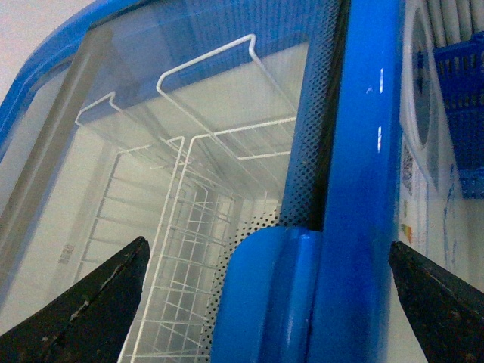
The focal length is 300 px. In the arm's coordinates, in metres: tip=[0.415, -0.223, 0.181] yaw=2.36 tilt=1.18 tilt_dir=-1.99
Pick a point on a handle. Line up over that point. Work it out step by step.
Handle: pixel (257, 272)
Where the gripper would land: (306, 265)
Gap right in the image: about -0.021 m
Gap up in the image: about -0.001 m
Image right, in the arm's axes = (cos(yaw), sin(yaw)) = (cos(2.36), sin(2.36)) = (-0.710, 0.704)
Image up, in the arm's axes = (-sin(yaw), cos(yaw)) = (-0.704, -0.710)
Move = gap right * image right + gap up * image up = -0.021 * (-0.710, 0.704) + (-0.001) * (-0.704, -0.710) = (0.016, -0.014) m
Goal = tip + move = (0.415, -0.223) + (0.016, -0.014) = (0.431, -0.237) m
Distance to move = sqrt(0.016^2 + (-0.014)^2) = 0.021 m
Lined up already (within 0.02 m)? 0.021 >= 0.02, so no
